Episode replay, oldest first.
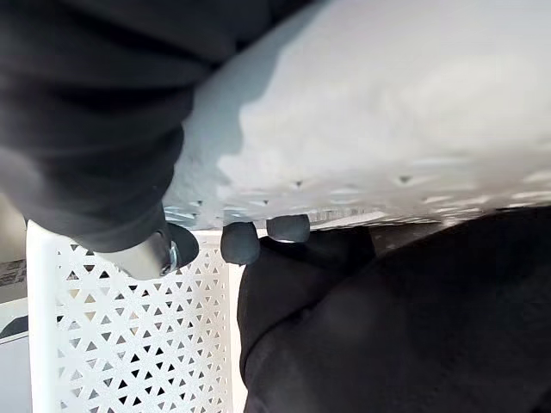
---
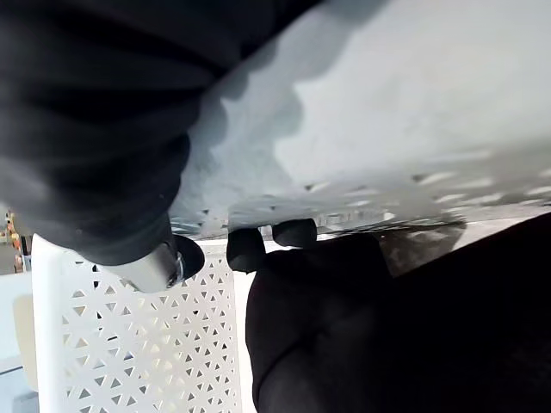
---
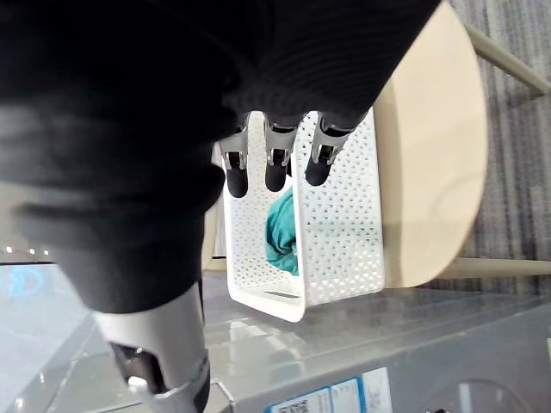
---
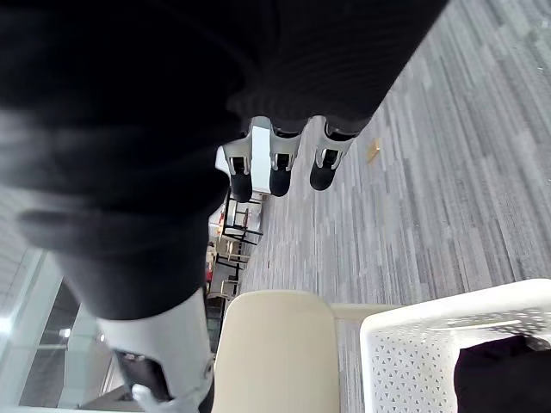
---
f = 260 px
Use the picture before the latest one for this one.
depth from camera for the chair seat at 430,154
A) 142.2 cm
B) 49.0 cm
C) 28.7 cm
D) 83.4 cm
C) 28.7 cm
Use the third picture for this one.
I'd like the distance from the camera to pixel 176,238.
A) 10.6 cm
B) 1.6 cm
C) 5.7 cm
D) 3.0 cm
C) 5.7 cm
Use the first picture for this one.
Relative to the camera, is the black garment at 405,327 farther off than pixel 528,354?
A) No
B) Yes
B) Yes
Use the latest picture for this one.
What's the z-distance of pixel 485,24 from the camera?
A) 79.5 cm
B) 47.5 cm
A) 79.5 cm
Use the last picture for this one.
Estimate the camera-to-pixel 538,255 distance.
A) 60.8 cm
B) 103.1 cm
A) 60.8 cm
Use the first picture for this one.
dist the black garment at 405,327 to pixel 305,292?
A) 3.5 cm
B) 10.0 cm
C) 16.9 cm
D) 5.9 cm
D) 5.9 cm
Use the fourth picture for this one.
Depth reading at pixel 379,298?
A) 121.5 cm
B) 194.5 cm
A) 121.5 cm
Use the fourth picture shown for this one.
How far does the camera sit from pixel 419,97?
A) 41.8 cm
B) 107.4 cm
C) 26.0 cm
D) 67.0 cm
B) 107.4 cm
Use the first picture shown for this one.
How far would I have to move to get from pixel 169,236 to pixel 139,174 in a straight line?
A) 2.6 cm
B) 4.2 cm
B) 4.2 cm
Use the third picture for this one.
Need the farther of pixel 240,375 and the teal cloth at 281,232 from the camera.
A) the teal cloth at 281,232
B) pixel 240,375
A) the teal cloth at 281,232
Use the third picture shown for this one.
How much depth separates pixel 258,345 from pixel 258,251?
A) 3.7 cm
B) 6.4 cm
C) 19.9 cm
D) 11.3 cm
C) 19.9 cm
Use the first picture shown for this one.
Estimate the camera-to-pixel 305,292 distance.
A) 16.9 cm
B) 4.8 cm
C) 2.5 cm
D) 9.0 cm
A) 16.9 cm
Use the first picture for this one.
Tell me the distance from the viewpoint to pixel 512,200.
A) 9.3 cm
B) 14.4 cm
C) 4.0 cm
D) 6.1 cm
A) 9.3 cm
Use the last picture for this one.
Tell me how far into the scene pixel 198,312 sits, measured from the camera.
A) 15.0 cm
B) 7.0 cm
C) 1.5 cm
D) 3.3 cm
B) 7.0 cm
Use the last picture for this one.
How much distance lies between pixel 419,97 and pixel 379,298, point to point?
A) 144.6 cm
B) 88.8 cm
B) 88.8 cm
